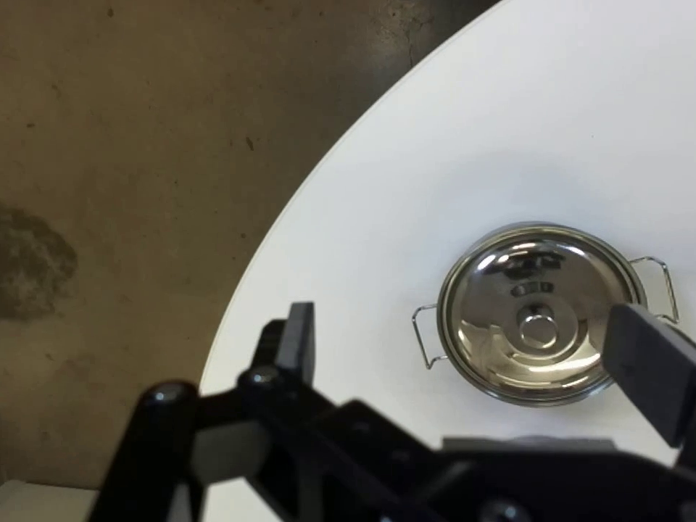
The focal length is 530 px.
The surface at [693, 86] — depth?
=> around 10.3 in
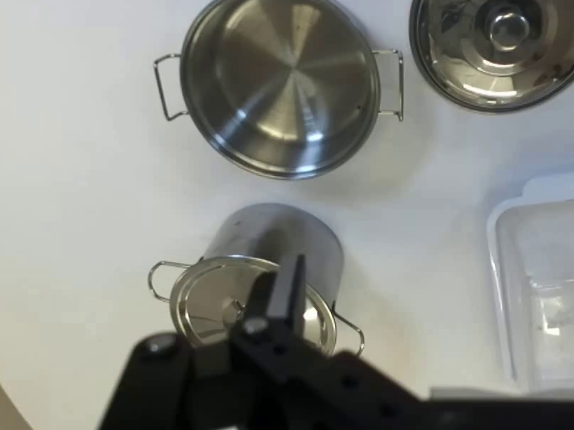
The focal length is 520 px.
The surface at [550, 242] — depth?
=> around 11.5 in
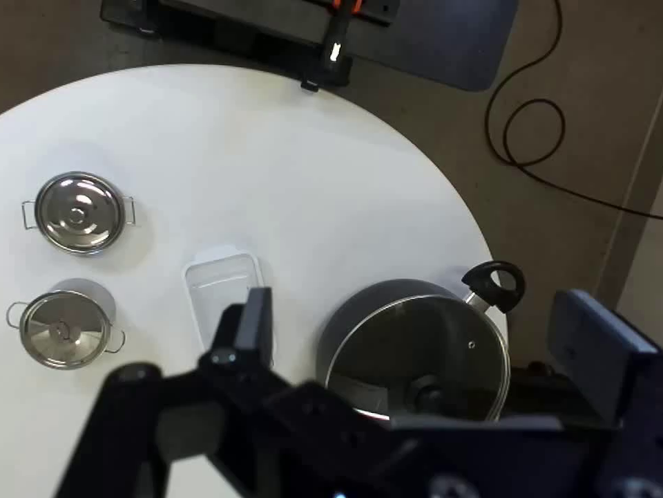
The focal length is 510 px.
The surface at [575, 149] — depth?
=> around 65.4 in
